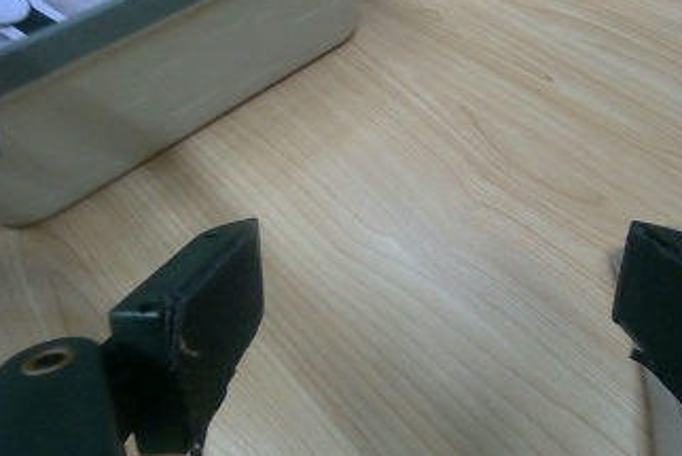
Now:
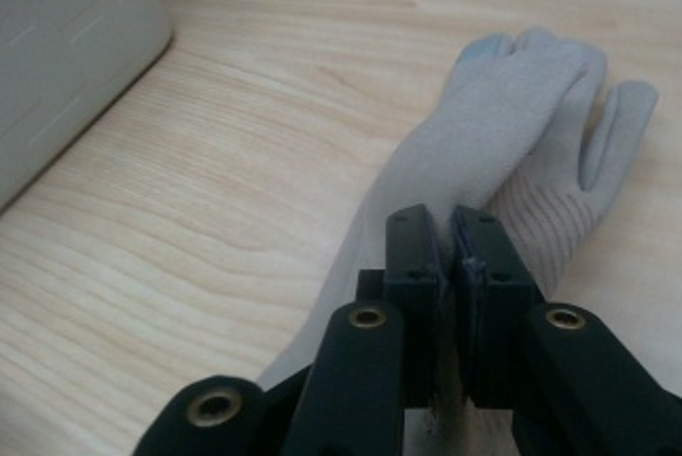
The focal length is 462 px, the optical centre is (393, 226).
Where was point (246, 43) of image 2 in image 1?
[409, 60]
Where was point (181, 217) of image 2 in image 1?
[328, 185]
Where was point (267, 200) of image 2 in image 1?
[394, 197]
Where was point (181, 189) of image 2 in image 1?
[332, 163]
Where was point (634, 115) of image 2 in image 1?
out of view
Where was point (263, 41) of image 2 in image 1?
[423, 64]
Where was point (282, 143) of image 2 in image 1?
[416, 157]
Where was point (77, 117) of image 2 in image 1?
[270, 76]
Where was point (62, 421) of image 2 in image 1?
hidden
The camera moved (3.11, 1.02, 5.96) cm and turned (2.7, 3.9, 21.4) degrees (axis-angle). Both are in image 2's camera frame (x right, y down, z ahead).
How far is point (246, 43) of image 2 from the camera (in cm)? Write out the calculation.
In image 1: (409, 60)
Lens distortion: small
Without the rotation = (409, 60) rotated by (-2.7, -3.9, -21.4) degrees = (321, 94)
Disparity in x = 321 - 246 = 75 px
Pixels from centre = 321 - 393 = -72 px
Depth = (focal length · move right - pixels from centre · move ahead) / disparity = (462 · 3.11 - (-72) · 5.96) / 75 = (1436.82 - (-429.12)) / 75 = 1865.94 / 75 = 24.9 cm
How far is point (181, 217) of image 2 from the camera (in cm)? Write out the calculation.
In image 1: (328, 185)
Lens distortion: small
Without the rotation = (328, 185) rotated by (-2.7, -3.9, -21.4) degrees = (290, 239)
Disparity in x = 290 - 181 = 109 px
Pixels from centre = 290 - 393 = -103 px
Depth = (focal length · move right - pixels from centre · move ahead) / disparity = (462 · 3.11 - (-103) · 5.96) / 109 = (1436.82 - (-613.88)) / 109 = 2050.7 / 109 = 18.8 cm
